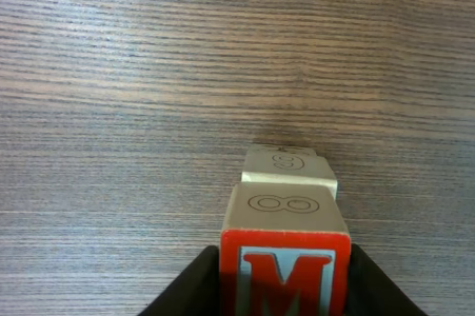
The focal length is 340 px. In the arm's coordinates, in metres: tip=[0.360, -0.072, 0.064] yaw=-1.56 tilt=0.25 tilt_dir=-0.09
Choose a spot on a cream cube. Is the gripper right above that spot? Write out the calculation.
Cream cube: at (287, 162)
Spot straight below the gripper: (279, 263)
Gap right in the image ≈ 0.003 m
Gap up in the image ≈ 0.019 m
Image right, in the arm's axes = (cos(yaw), sin(yaw)) = (cos(-1.56), sin(-1.56)) = (0.011, -1.000)
Image up, in the arm's axes = (-sin(yaw), cos(yaw)) = (1.000, 0.011)
Move = gap right × image right + gap up × image up = 0.003 × (0.011, -1.000) + 0.019 × (1.000, 0.011) = (0.019, -0.003) m
Target = tip + move = (0.360, -0.072) + (0.019, -0.003) = (0.379, -0.075) m
Length of the move = √(0.019² + (-0.003)²) = 0.019 m
Lined up (within 0.02 m)? 0.019 < 0.02, so yes
